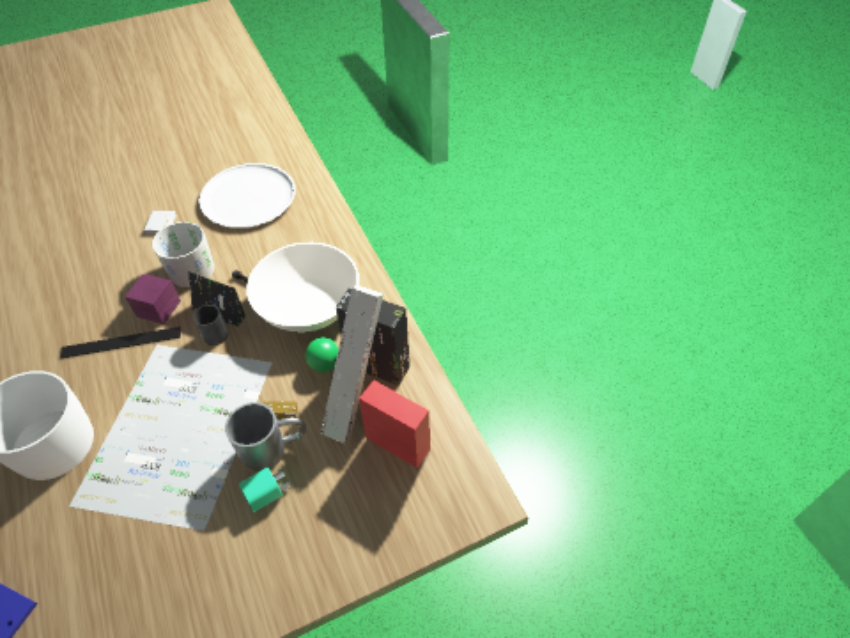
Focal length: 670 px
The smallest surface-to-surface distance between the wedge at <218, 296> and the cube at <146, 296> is 3.0 centimetres.
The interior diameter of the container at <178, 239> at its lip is 8.7 centimetres.
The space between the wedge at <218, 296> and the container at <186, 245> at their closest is 3.3 centimetres.
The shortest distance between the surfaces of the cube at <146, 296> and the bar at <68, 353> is 1.3 centimetres.
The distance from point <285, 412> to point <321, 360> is 9.9 centimetres.
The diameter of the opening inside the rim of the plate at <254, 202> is 18.8 centimetres.
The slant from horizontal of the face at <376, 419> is 89 deg.
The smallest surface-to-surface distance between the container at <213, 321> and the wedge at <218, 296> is 1.1 centimetres.
